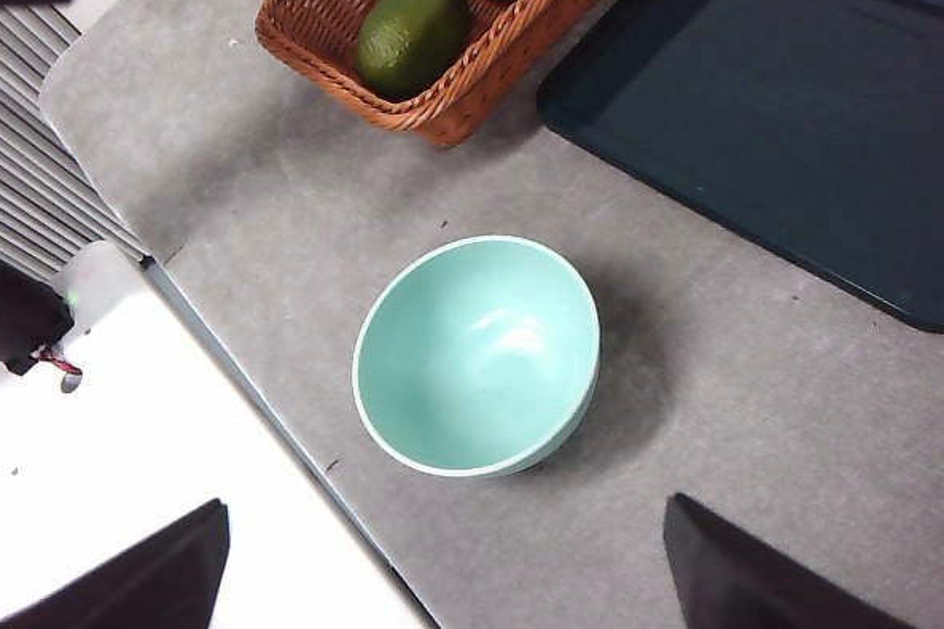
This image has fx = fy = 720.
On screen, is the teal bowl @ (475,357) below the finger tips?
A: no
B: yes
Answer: A
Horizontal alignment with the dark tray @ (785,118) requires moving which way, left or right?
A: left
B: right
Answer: B
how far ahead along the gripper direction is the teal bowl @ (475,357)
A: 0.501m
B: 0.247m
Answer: B
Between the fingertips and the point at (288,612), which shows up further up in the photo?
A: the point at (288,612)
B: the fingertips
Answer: B
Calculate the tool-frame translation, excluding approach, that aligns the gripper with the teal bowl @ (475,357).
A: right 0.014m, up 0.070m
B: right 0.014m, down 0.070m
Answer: B
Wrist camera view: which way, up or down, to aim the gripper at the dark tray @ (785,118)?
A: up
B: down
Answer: A
